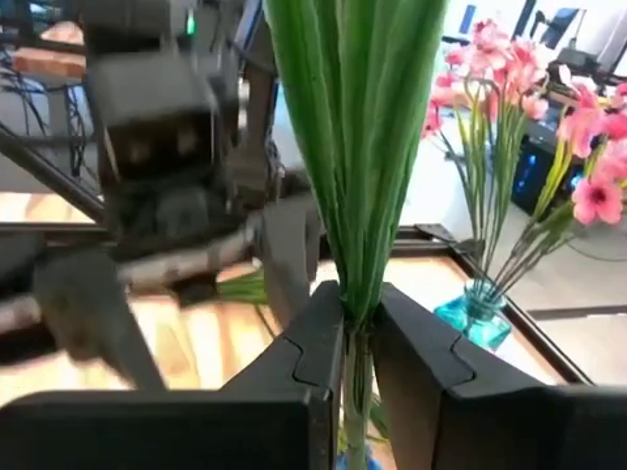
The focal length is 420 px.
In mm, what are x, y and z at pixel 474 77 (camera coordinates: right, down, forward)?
(146, -142, 376)

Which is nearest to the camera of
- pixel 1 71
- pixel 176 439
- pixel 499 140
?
pixel 176 439

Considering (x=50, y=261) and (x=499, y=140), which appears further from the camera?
(x=499, y=140)

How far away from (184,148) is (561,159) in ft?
0.906

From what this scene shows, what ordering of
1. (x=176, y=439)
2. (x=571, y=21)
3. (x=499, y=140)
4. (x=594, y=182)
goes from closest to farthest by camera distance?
(x=176, y=439)
(x=594, y=182)
(x=499, y=140)
(x=571, y=21)

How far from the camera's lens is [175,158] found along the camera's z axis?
19.0 centimetres

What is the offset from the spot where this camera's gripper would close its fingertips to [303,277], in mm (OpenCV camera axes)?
(-18, 2, 83)

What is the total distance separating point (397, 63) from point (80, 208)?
0.529m

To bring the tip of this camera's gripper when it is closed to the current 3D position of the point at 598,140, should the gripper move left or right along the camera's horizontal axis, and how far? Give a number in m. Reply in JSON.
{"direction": "right", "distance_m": 0.177}

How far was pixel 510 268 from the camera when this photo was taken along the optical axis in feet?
1.324

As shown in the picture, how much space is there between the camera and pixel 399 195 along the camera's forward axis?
0.093 m

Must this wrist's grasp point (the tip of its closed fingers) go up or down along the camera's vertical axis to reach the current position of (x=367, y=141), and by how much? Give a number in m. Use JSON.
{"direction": "up", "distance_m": 0.036}

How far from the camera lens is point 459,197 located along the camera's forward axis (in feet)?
10.598

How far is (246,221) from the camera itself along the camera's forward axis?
0.692 ft

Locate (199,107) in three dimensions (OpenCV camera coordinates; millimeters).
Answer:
(-47, -52, 175)

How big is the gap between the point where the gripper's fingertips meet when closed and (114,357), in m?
0.103

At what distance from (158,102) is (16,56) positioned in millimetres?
1517

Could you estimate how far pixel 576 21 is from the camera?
11.737ft

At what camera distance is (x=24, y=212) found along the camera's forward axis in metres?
0.626

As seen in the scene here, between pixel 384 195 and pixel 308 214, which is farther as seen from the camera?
pixel 308 214

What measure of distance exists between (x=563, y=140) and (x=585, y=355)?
2.032m

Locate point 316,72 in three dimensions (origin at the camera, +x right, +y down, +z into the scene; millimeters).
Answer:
(1, -32, 82)

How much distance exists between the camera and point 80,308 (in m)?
0.164

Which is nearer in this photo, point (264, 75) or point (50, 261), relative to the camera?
point (50, 261)

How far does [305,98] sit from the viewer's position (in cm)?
8.4

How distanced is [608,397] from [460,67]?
0.410 m

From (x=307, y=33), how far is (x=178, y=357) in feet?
1.456
